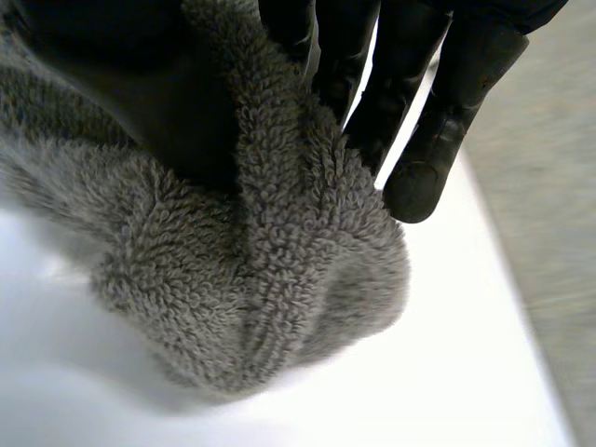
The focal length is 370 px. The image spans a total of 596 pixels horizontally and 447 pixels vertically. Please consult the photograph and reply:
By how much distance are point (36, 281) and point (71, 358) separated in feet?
0.209

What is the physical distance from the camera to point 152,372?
0.293 metres

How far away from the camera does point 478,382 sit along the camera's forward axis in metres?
0.426

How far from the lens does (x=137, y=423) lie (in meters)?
0.278

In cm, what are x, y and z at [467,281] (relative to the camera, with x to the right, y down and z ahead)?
(24.0, 8.5, 50.9)

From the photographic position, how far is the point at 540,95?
642 millimetres

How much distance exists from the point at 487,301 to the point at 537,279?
0.115 metres

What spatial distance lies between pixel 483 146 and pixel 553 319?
0.329 meters

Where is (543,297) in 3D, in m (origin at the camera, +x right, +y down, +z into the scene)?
(0.373, 0.116, 0.545)

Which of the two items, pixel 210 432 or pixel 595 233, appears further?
pixel 595 233

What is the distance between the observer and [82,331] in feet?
0.919

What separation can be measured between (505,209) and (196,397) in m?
0.574

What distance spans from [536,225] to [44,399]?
66.1 cm

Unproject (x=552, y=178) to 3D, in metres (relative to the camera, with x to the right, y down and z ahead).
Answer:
(0.416, -0.068, 0.586)

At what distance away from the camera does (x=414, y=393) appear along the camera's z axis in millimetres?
383

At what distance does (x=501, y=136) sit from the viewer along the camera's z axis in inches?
26.50

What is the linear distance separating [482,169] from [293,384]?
54.7 cm

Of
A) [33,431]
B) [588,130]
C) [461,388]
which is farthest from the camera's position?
[588,130]

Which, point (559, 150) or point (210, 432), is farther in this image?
point (559, 150)

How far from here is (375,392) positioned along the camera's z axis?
368 millimetres

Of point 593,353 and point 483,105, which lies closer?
point 593,353

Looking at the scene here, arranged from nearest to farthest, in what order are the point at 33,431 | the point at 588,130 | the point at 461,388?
the point at 33,431 → the point at 461,388 → the point at 588,130

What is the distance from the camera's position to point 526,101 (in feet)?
2.155
